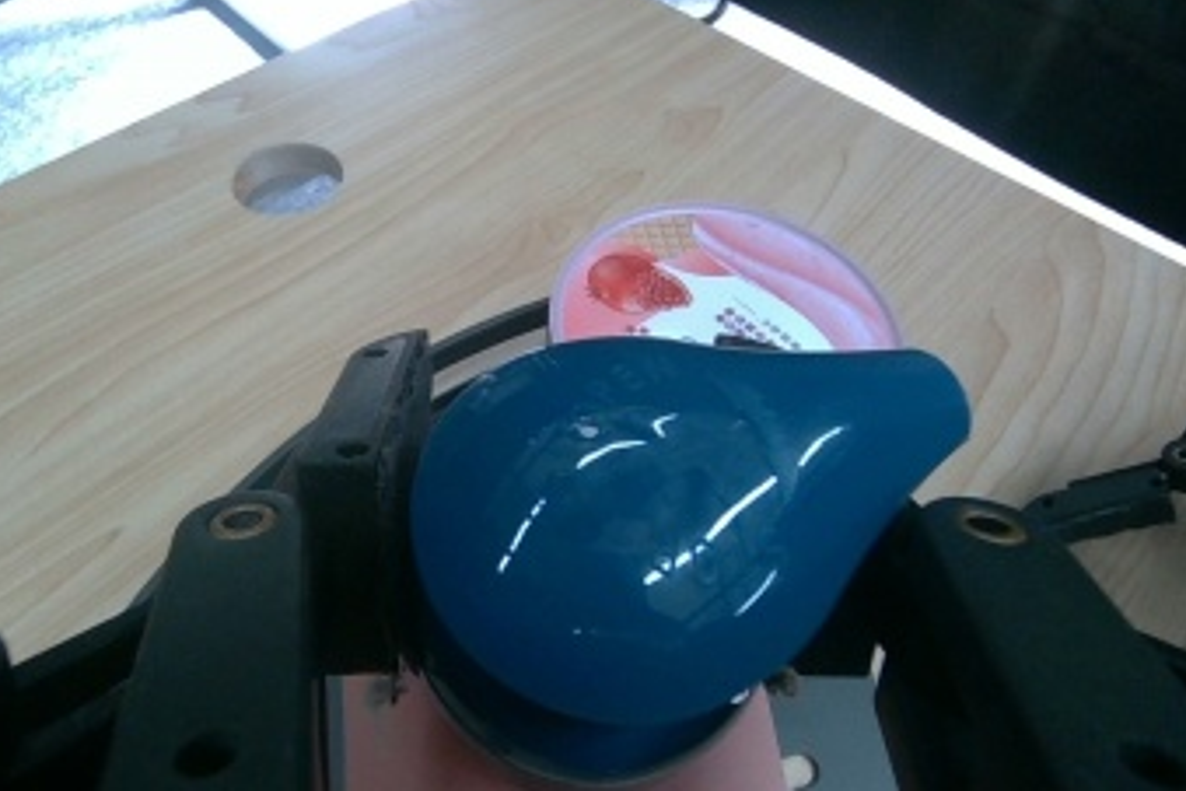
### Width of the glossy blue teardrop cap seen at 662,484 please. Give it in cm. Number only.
4.6

